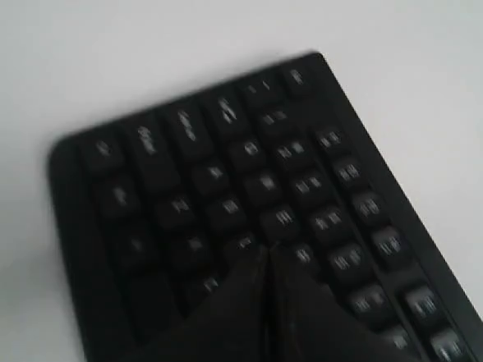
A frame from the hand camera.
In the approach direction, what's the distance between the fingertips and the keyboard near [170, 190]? 6.1 cm.
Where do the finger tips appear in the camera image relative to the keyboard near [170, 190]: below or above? Below.
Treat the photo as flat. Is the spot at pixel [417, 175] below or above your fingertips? Above.
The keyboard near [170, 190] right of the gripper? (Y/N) N.
